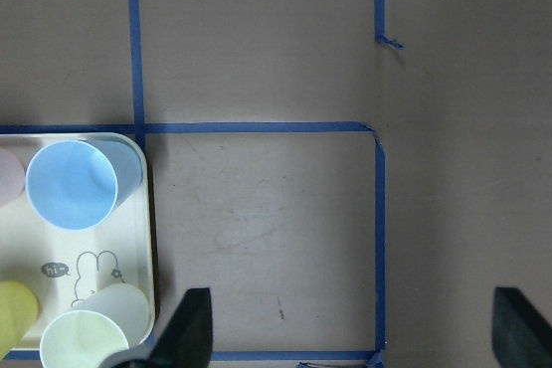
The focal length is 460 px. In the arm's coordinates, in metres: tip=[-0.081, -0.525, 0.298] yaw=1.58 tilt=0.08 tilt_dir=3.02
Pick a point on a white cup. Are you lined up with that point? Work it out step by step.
White cup: pixel (74, 340)
Where the gripper would land: (332, 177)
Offset right in the picture ≈ -0.246 m
Offset up in the picture ≈ -0.145 m
Picture right, in the arm's axes = (cos(yaw), sin(yaw)) = (cos(1.58), sin(1.58)) = (-0.009, 1.000)
Picture up, in the arm's axes = (-sin(yaw), cos(yaw)) = (-1.000, -0.009)
Move = offset right × picture right + offset up × picture up = -0.246 × (-0.009, 1.000) + (-0.145) × (-1.000, -0.009) = (0.147, -0.245) m
New position = tip + move = (-0.081, -0.525) + (0.147, -0.245) = (0.066, -0.770) m
Length of the move = √(0.147² + (-0.245)²) = 0.286 m
Lined up (within 0.02 m)? 0.286 ≥ 0.02, so no
